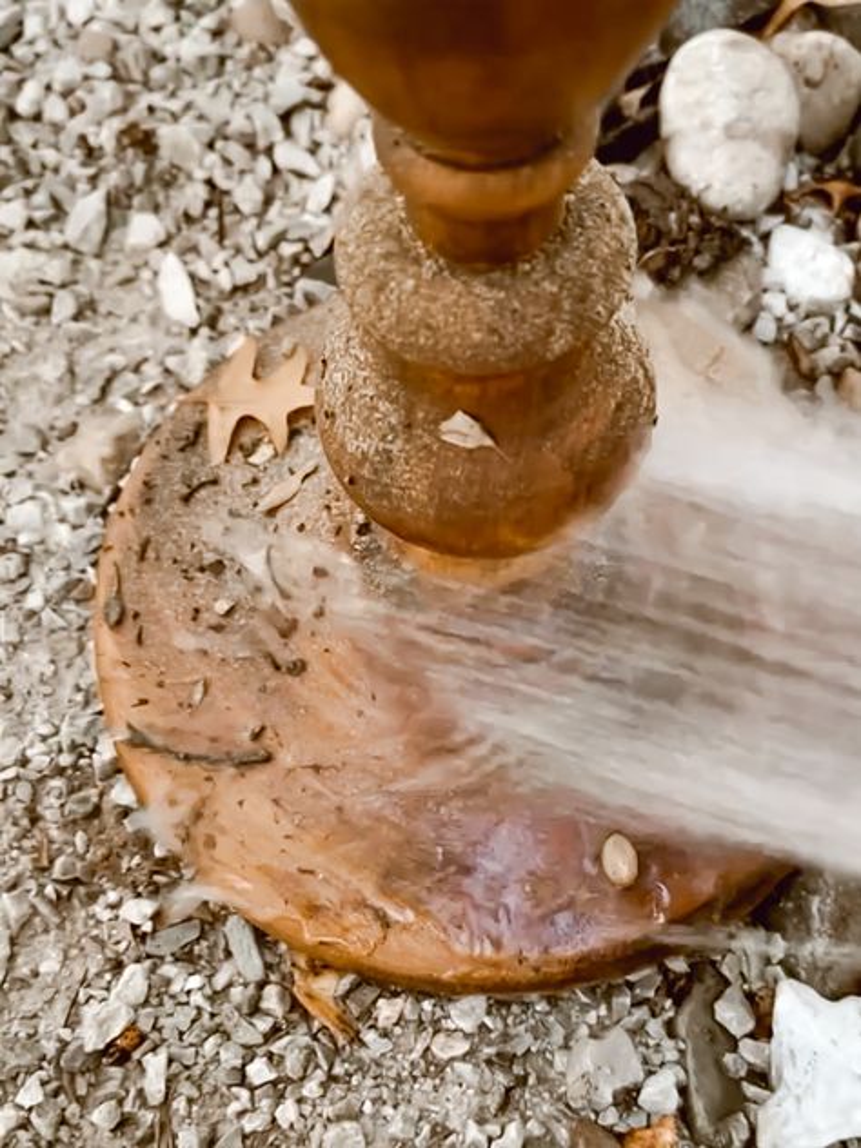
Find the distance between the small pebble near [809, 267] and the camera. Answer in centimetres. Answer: The small pebble near [809, 267] has a depth from the camera of 157.0 centimetres.
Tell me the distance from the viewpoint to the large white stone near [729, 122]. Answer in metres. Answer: The distance from the camera to the large white stone near [729, 122] is 1.569 metres.
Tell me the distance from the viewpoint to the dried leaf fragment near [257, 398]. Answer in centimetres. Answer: The camera is separated from the dried leaf fragment near [257, 398] by 146.3 centimetres.
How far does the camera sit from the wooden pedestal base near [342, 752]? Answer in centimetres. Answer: In this image, the depth of the wooden pedestal base near [342, 752] is roughly 134.1 centimetres.
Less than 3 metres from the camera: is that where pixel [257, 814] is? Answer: yes
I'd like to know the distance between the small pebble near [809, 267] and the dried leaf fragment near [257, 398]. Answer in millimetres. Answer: The real-world distance between the small pebble near [809, 267] and the dried leaf fragment near [257, 398] is approximately 344 millimetres.
